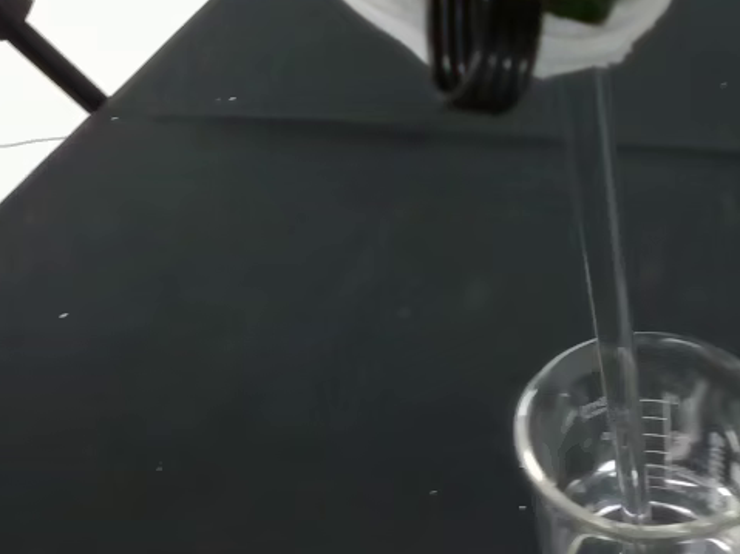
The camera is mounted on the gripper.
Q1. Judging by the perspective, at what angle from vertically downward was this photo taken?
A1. around 49 degrees

